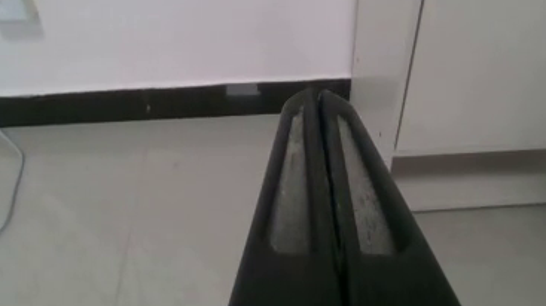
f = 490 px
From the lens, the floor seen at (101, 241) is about 66.8 cm away.
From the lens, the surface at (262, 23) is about 73.3 cm away.
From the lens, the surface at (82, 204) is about 70.9 cm away.
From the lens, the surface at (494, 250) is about 65.9 cm away.
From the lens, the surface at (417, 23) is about 48.1 cm away.
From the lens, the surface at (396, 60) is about 53.4 cm away.
